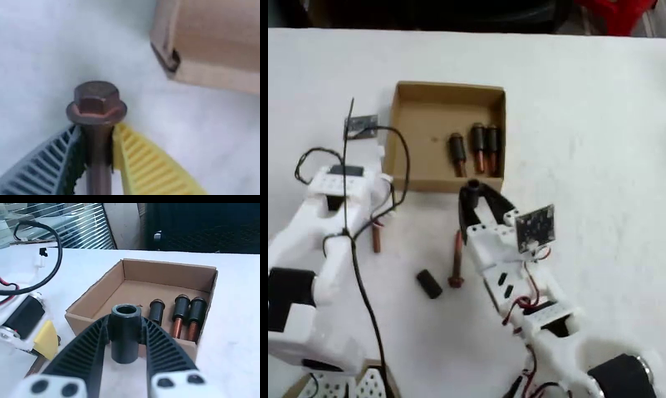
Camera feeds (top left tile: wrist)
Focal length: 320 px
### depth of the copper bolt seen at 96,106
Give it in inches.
About 4.2 inches from the camera.

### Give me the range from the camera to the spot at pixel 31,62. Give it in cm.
Roughly 11.8 centimetres.

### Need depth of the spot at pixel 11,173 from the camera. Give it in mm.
It's 94 millimetres away.

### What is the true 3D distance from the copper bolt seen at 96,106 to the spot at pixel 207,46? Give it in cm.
It's about 4.0 centimetres.

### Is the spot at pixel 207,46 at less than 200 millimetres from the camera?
Yes.

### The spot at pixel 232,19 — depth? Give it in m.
Approximately 0.115 metres.

